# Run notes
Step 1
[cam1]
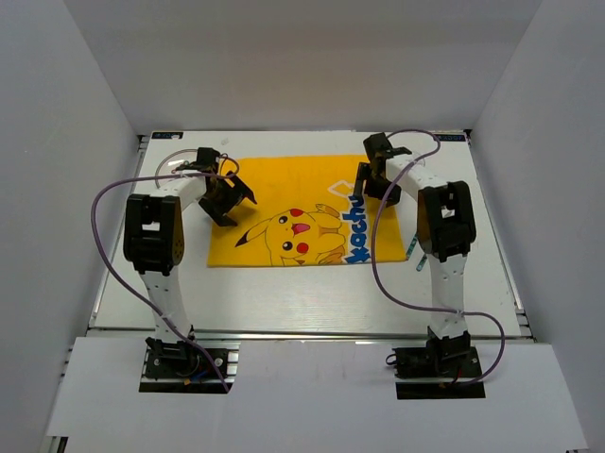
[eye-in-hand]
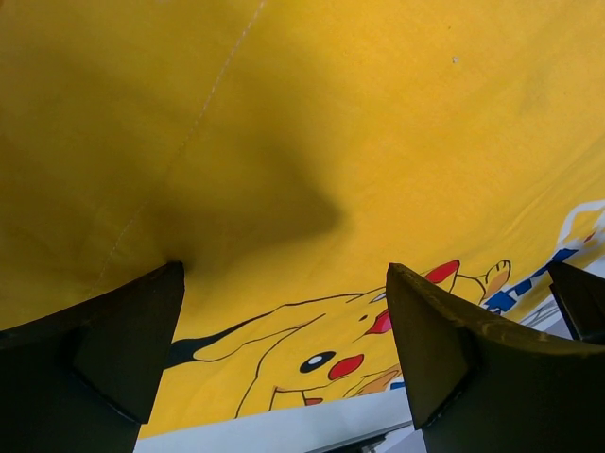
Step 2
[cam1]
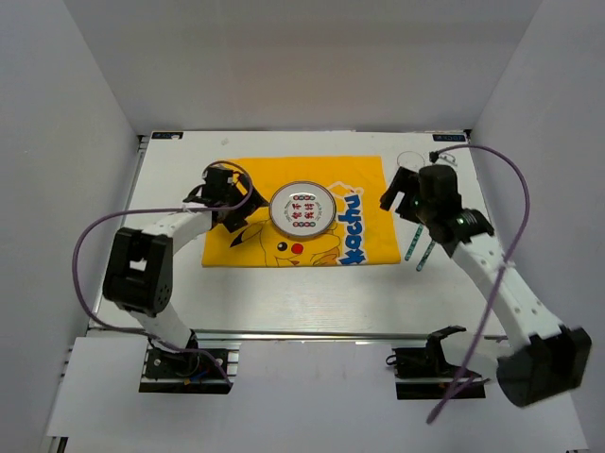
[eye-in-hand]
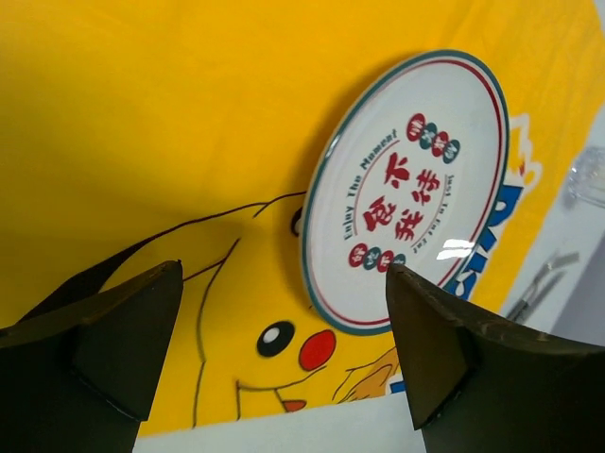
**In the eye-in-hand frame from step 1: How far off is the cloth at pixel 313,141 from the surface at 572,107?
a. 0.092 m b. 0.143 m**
b

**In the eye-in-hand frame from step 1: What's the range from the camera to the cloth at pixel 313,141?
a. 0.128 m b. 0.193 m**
a

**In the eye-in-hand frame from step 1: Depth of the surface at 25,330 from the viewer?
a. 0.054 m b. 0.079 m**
b

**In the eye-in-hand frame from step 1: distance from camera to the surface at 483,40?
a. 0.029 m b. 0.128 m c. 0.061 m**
b

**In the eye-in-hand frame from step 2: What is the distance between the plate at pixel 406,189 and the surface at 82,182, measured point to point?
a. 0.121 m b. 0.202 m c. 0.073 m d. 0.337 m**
b

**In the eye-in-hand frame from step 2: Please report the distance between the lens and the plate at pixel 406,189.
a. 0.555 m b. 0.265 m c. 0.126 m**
b

